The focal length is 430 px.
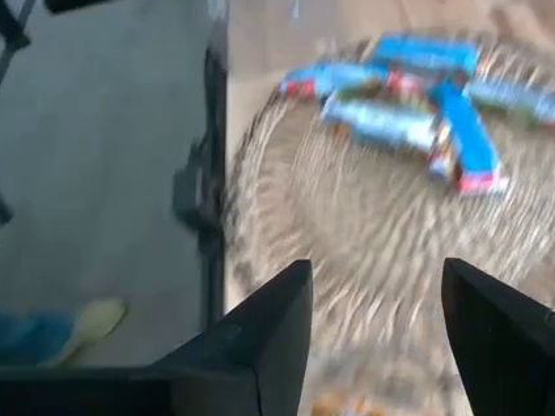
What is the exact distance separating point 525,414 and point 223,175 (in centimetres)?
39.7

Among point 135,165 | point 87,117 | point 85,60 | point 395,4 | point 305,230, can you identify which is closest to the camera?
point 305,230

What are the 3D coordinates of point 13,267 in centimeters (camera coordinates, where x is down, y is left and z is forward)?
(20.7, 91.0, 161.7)

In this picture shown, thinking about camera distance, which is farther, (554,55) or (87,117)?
(87,117)

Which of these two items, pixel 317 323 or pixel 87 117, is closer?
pixel 317 323

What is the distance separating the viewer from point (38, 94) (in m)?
2.133

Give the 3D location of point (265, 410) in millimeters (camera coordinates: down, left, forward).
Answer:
(30, 2, 65)

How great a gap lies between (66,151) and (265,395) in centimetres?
201.4

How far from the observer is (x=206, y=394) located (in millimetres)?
44

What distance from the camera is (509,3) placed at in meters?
0.456

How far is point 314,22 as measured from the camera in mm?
528

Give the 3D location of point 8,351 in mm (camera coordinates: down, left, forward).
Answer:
(358, 665, 1164)

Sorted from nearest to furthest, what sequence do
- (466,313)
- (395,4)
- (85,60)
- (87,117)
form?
1. (466,313)
2. (395,4)
3. (87,117)
4. (85,60)

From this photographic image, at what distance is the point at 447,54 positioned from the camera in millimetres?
415

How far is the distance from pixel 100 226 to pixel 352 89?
137.2 centimetres

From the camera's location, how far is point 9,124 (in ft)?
6.795

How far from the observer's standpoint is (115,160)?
5.773ft

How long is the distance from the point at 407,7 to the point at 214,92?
10.13 inches

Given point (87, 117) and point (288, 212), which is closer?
point (288, 212)

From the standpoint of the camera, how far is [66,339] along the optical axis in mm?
1305

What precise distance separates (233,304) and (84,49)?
223.6 centimetres

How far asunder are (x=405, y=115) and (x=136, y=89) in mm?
1790

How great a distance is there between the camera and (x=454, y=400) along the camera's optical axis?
0.284 m
